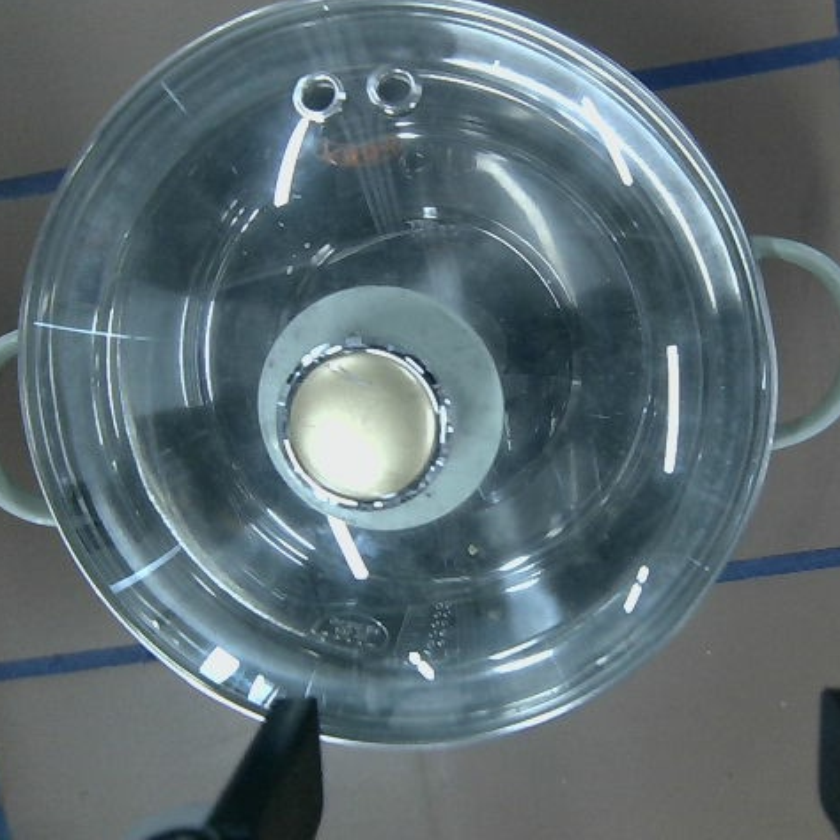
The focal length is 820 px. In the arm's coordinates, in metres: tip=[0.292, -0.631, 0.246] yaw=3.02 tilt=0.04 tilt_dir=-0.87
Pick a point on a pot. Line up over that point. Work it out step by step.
Pot: pixel (390, 344)
Spot straight below the gripper: (544, 486)
Gap right in the picture ≈ -0.042 m
Gap up in the picture ≈ 0.071 m
Picture right, in the arm's axes = (cos(yaw), sin(yaw)) = (cos(3.02), sin(3.02)) = (-0.993, 0.121)
Picture up, in the arm's axes = (-sin(yaw), cos(yaw)) = (-0.121, -0.993)
Move = gap right × picture right + gap up × picture up = -0.042 × (-0.993, 0.121) + 0.071 × (-0.121, -0.993) = (0.033, -0.076) m
Goal = tip + move = (0.292, -0.631) + (0.033, -0.076) = (0.325, -0.707) m
Length of the move = √(0.033² + (-0.076)²) = 0.083 m
Lined up before the move (within 0.02 m)? 0.083 ≥ 0.02, so no
